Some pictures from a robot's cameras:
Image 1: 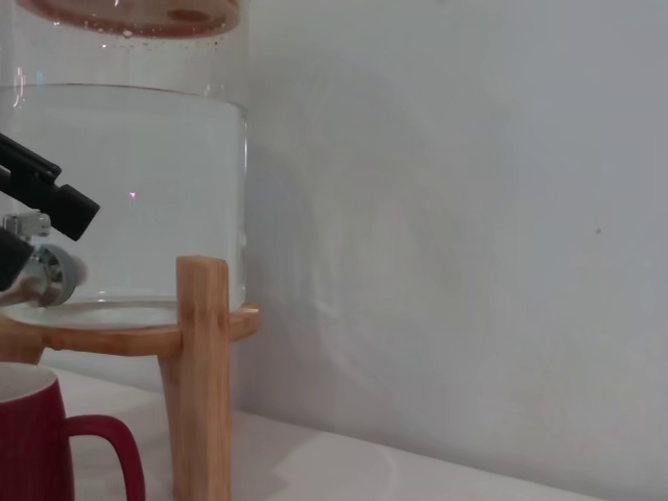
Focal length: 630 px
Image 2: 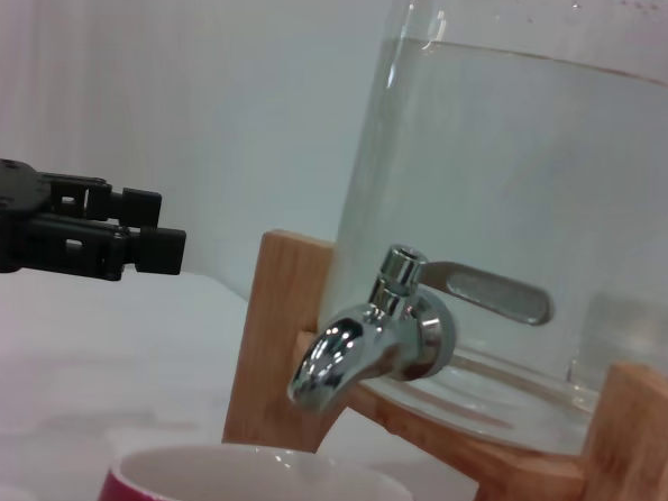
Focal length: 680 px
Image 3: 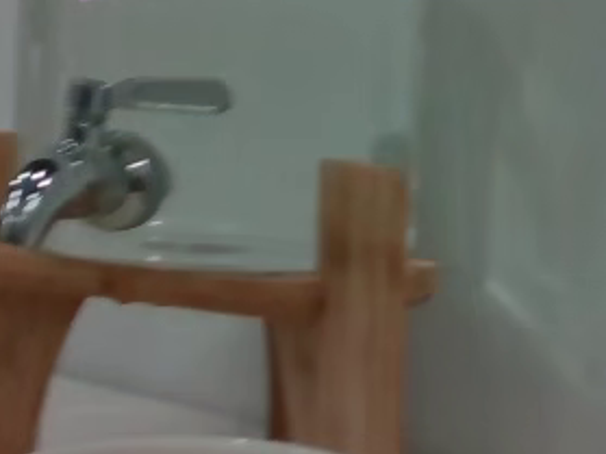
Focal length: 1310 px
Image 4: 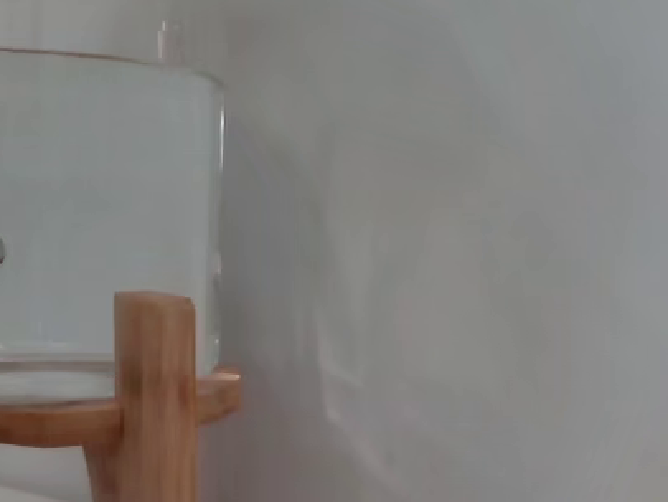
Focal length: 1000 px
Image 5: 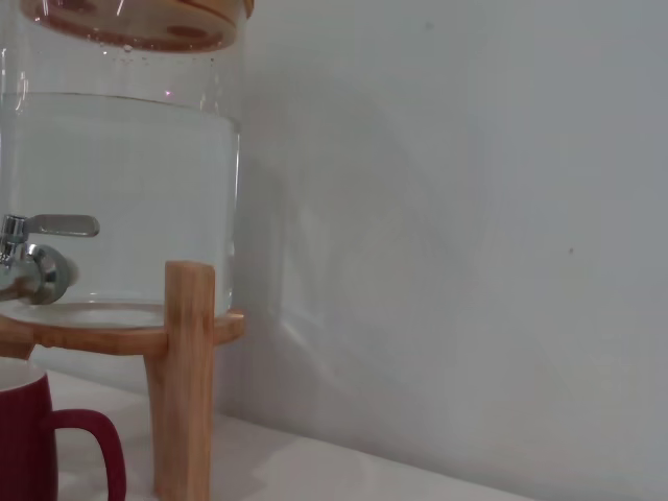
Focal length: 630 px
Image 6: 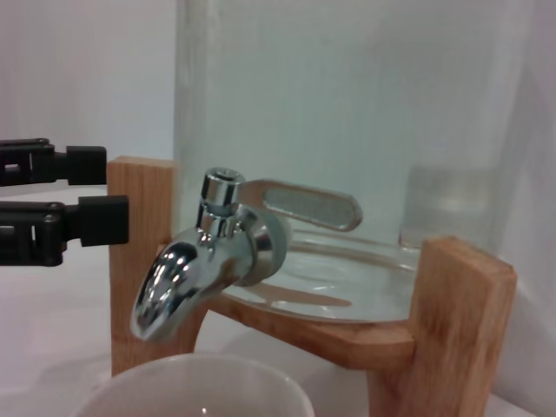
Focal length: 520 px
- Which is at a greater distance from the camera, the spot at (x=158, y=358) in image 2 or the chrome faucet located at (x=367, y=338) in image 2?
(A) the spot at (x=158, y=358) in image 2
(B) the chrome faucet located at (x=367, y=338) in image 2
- A
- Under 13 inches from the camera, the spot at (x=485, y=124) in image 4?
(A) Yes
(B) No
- B
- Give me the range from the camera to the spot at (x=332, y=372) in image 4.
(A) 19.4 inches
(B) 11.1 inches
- A
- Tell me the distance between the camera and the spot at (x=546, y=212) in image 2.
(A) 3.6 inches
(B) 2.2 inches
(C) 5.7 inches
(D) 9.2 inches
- D
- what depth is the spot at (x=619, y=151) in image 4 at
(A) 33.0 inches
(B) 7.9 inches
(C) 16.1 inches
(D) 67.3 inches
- C
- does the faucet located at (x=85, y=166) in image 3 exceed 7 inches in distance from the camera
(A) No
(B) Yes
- B
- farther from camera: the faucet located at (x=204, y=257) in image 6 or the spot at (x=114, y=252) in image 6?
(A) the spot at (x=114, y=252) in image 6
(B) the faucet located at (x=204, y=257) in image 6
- A
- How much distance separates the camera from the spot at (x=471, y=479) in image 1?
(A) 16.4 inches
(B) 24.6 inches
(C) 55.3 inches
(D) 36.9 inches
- A
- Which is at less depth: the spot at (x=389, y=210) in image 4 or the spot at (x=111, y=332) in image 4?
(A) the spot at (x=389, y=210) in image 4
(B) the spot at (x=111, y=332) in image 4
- B
